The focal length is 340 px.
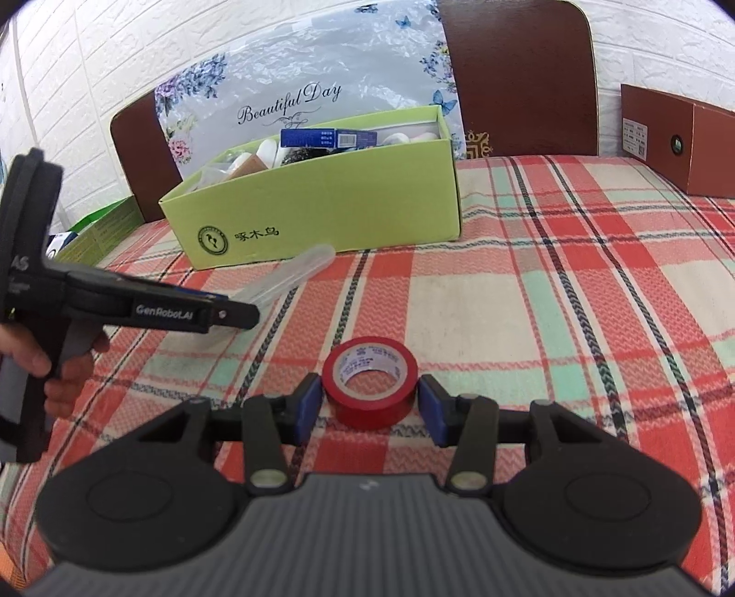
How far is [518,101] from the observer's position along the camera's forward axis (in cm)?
37.3

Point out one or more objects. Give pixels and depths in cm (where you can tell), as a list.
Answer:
- green box (322,207): 26.8 cm
- case (294,273): 26.8 cm
- red tape roll (370,391)

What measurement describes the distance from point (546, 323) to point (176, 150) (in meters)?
0.607

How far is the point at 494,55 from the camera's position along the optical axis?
343mm

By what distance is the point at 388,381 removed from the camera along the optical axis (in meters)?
0.152

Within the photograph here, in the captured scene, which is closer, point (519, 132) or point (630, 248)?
point (630, 248)

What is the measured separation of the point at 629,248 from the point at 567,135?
26.0cm

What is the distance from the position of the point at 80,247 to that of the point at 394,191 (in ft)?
1.871

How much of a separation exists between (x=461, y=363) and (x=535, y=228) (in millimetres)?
162

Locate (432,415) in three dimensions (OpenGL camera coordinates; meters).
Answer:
(0.022, -0.040, -0.111)

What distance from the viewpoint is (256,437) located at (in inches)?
2.86

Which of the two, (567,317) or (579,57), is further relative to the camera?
(579,57)

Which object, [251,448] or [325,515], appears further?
[251,448]

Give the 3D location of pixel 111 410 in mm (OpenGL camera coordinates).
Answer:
(-194, -86, -194)

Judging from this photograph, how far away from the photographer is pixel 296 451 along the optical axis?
0.152 metres

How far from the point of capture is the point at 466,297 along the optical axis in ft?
0.716

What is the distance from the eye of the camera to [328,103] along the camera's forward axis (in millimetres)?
422

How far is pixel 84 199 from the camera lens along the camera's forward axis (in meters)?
0.620
